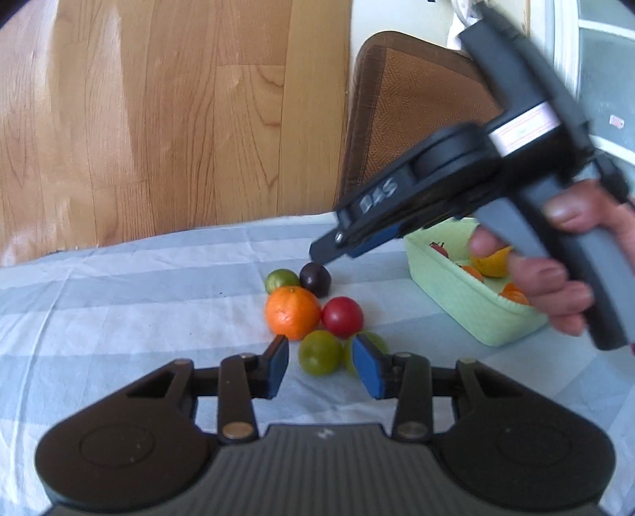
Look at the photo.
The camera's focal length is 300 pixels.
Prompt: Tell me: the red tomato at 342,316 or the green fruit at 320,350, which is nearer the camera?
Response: the green fruit

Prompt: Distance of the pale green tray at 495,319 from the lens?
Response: ~18.7 cm

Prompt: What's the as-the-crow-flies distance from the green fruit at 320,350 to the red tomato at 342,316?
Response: ~3.8 cm

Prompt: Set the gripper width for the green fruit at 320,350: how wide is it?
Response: ~2.6 cm

